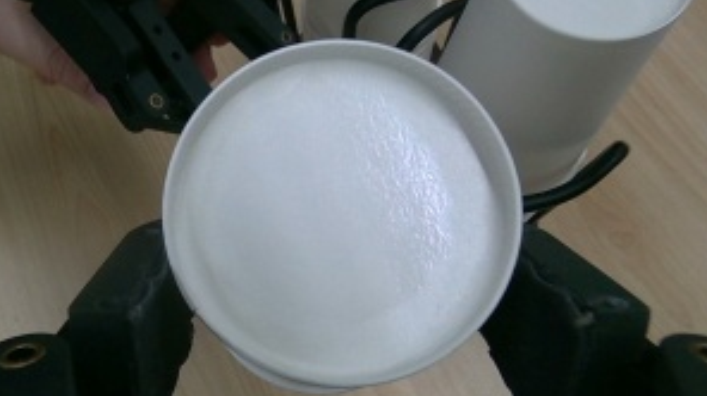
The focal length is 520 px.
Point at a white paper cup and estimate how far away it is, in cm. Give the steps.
Position in the image: (342, 213)
Edge pixels: (182, 292), (499, 134)
Size in pixels = sqrt((499 - 182)^2 + (292 - 134)^2) = 354 px
Physical size: about 5.6 cm
Depth = focal length * physical size / size in pixels = 520 * 5.6 / 354 = 8.2 cm
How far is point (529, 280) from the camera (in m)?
0.081
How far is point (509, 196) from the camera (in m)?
0.083
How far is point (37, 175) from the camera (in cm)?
34.7
